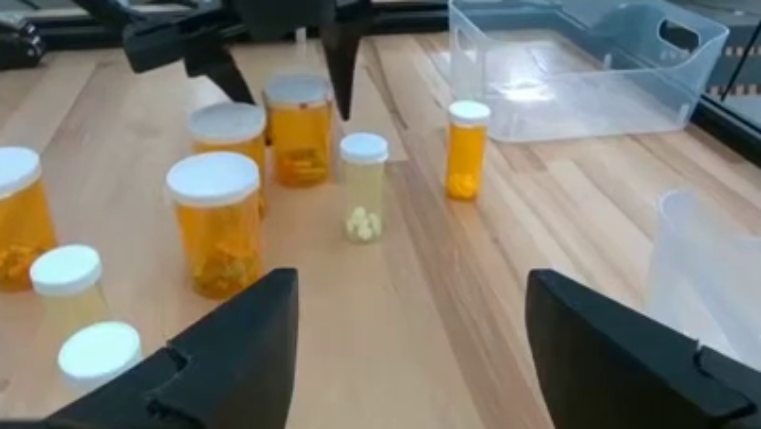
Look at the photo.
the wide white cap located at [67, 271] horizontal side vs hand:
left
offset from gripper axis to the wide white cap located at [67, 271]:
133 mm left; 65 mm down
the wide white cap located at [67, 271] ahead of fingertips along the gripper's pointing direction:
126 mm
